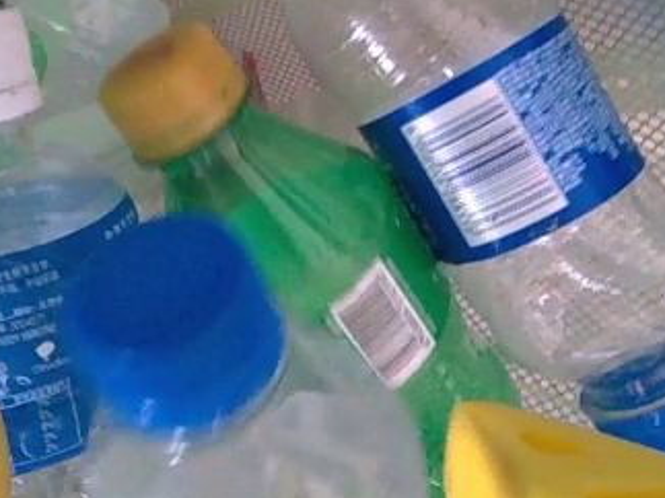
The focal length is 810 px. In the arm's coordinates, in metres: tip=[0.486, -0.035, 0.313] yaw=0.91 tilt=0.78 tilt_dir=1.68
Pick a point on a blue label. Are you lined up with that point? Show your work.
Blue label: at (515, 147)
Where the gripper would land if it went straight down: (118, 399)
Gap right in the picture ~ 0.102 m
Gap up in the picture ~ 0.039 m
Picture right, in the arm's axes = (cos(yaw), sin(yaw)) = (cos(0.91), sin(0.91)) = (0.614, 0.790)
Picture up, in the arm's axes = (-sin(yaw), cos(yaw)) = (-0.790, 0.614)
Move = gap right * picture right + gap up * picture up = 0.102 * (0.614, 0.790) + 0.039 * (-0.790, 0.614) = (0.032, 0.105) m
Goal = tip + move = (0.486, -0.035) + (0.032, 0.105) = (0.518, 0.070) m
Distance to move = sqrt(0.032**2 + 0.105**2) = 0.110 m
Lined up (within 0.02 m)? 0.110 >= 0.02, so no
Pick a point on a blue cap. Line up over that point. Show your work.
Blue cap: at (173, 330)
Where the gripper would land if it went straight down: (118, 399)
Gap right in the picture ~ 0.008 m
Gap up in the picture ~ 0.010 m
Picture right, in the arm's axes = (cos(yaw), sin(yaw)) = (cos(0.91), sin(0.91)) = (0.614, 0.790)
Picture up, in the arm's axes = (-sin(yaw), cos(yaw)) = (-0.790, 0.614)
Move = gap right * picture right + gap up * picture up = 0.008 * (0.614, 0.790) + 0.010 * (-0.790, 0.614) = (-0.003, 0.012) m
Goal = tip + move = (0.486, -0.035) + (-0.003, 0.012) = (0.483, -0.023) m
Distance to move = sqrt((-0.003)**2 + 0.012**2) = 0.012 m
Lined up before moving (within 0.02 m)? 0.012 < 0.02, so yes
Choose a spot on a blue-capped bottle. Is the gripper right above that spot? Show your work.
Blue-capped bottle: at (425, 17)
Where the gripper would land if it went straight down: (118, 399)
Gap right in the picture ~ 0.091 m
Gap up in the picture ~ 0.069 m
Picture right, in the arm's axes = (cos(yaw), sin(yaw)) = (cos(0.91), sin(0.91)) = (0.614, 0.790)
Picture up, in the arm's axes = (-sin(yaw), cos(yaw)) = (-0.790, 0.614)
Move = gap right * picture right + gap up * picture up = 0.091 * (0.614, 0.790) + 0.069 * (-0.790, 0.614) = (0.001, 0.114) m
Goal = tip + move = (0.486, -0.035) + (0.001, 0.114) = (0.487, 0.079) m
Distance to move = sqrt(0.001**2 + 0.114**2) = 0.114 m
Lined up (within 0.02 m)? 0.114 >= 0.02, so no
